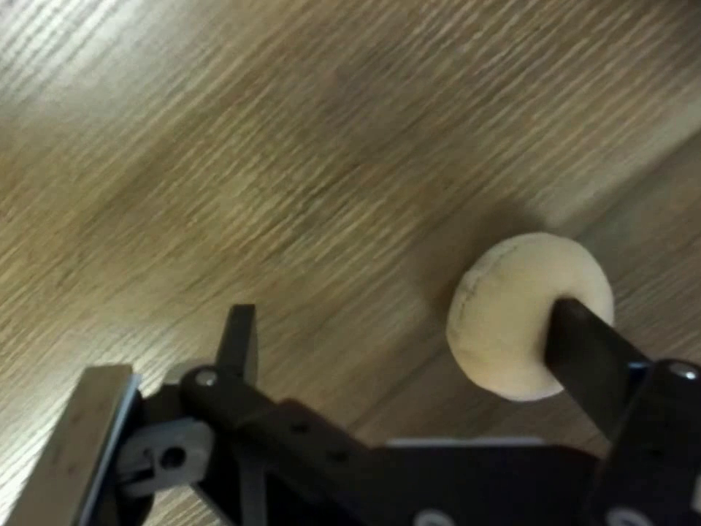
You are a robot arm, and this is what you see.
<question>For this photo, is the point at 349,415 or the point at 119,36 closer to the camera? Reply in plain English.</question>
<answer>The point at 119,36, it seems.</answer>
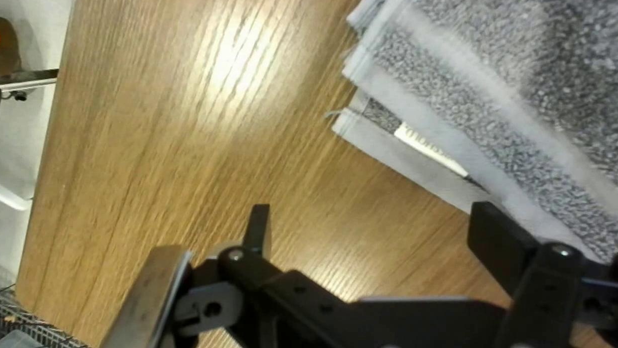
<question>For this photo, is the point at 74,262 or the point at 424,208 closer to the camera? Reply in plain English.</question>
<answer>The point at 424,208, it seems.</answer>
